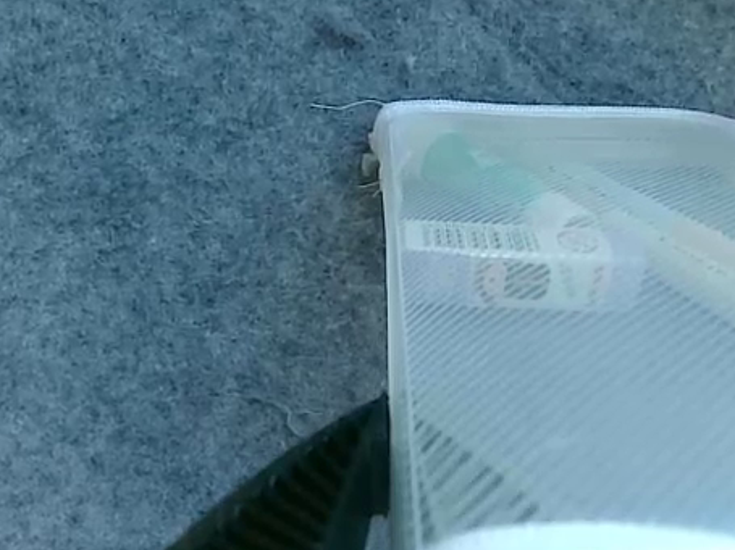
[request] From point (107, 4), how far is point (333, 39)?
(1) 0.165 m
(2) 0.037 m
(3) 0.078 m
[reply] 3
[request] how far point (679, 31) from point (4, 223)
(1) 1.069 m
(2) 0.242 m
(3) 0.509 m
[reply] 2
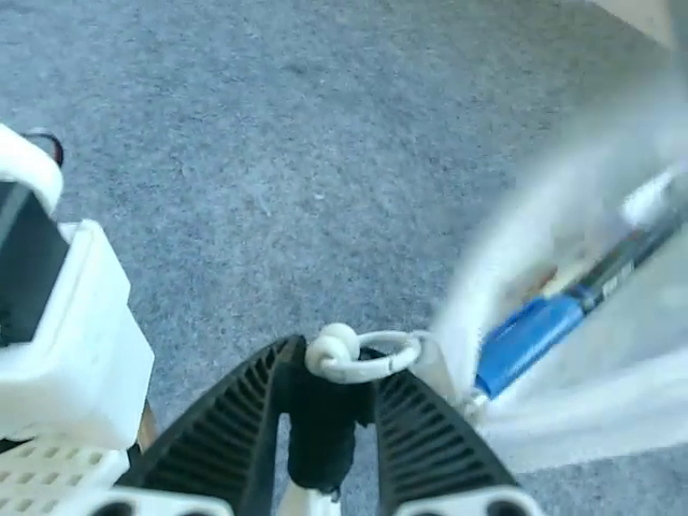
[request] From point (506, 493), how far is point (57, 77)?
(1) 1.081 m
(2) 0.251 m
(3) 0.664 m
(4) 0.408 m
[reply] 4
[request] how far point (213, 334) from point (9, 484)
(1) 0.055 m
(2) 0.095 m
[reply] 2
